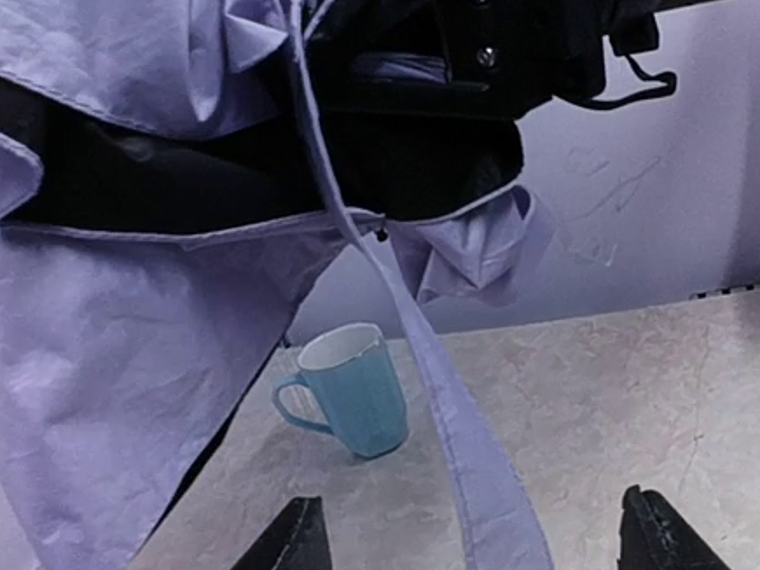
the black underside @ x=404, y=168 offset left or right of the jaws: Left 2.0 cm
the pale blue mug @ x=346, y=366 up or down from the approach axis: Down
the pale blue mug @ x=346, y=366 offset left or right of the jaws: Left 10.2 cm
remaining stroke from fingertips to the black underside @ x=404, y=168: 12.2 cm
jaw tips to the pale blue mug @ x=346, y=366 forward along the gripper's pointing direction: 34.3 cm
